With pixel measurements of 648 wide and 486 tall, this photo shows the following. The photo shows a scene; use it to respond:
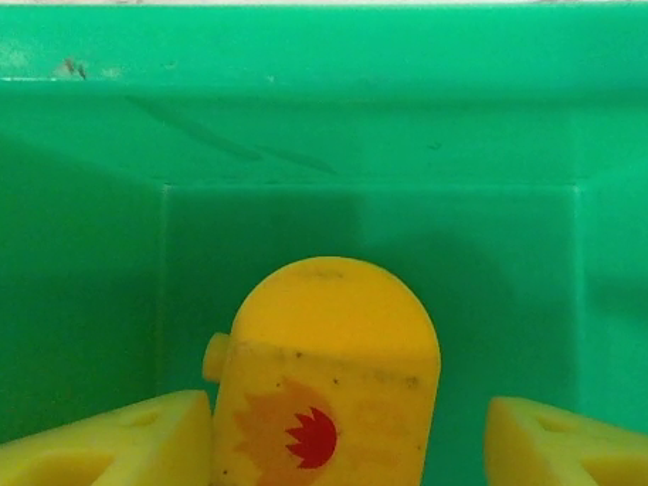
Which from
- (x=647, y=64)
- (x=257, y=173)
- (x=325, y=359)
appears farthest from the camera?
(x=257, y=173)

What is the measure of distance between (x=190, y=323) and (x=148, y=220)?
0.087ft

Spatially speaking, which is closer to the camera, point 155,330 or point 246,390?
point 246,390

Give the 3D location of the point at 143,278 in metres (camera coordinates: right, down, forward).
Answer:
(-0.040, 0.008, 0.127)

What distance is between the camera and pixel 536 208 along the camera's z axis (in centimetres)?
12.6

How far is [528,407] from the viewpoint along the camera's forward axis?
84 mm

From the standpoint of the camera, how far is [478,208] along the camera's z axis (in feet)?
0.419

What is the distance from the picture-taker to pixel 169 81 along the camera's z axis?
0.063 metres

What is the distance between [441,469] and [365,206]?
63 millimetres

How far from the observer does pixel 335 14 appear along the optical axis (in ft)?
0.199

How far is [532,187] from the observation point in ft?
0.411

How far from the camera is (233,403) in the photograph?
0.283ft

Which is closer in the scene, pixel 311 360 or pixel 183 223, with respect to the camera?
pixel 311 360

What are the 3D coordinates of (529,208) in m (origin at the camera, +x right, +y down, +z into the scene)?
(0.047, -0.008, 0.126)

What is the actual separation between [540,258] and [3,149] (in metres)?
0.108

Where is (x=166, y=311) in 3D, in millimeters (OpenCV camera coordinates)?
(-37, 16, 135)

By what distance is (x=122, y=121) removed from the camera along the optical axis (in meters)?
0.077

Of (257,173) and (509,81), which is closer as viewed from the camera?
(509,81)

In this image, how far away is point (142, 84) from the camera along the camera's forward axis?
0.207 ft

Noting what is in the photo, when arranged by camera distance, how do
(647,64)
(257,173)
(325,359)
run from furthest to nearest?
(257,173), (325,359), (647,64)

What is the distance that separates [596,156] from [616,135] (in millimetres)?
18

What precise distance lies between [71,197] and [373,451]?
2.67 inches

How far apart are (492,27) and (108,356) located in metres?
0.097
